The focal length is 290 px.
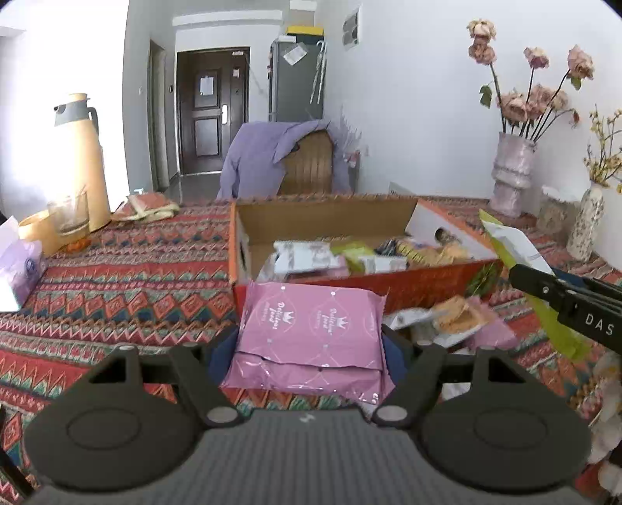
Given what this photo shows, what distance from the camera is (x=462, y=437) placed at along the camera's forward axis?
4.6 cm

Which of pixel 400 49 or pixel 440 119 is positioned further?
pixel 400 49

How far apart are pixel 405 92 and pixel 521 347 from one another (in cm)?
152.3

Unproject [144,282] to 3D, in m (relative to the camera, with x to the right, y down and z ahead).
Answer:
(-0.222, 0.032, 0.350)

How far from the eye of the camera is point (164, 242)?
18.04 inches

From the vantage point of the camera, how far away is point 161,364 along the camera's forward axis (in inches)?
3.33

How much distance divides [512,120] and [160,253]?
839 mm

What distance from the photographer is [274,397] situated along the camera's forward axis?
21.7cm

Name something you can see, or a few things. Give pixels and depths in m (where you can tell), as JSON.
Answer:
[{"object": "purple garment", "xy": [283, 155], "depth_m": 1.171}, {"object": "tissue pack", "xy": [19, 264]}, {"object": "glass", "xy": [70, 213]}, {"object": "pink snack packet", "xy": [311, 326], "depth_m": 0.140}, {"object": "yellow thermos", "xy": [81, 162], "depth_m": 0.435}, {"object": "open red cardboard box", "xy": [420, 282], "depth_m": 0.280}]

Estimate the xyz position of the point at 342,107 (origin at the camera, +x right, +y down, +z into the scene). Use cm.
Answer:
(30.1, -132.7, 227.8)

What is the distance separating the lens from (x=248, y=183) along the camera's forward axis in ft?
3.912

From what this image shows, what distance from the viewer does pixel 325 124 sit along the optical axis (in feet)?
3.815

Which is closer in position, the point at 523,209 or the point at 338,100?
the point at 523,209

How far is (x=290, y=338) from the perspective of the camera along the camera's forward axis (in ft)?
0.442

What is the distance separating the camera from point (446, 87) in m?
1.028

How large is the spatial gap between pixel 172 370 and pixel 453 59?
4.633ft

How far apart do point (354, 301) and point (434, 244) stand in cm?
34.9

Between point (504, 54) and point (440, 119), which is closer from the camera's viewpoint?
point (504, 54)
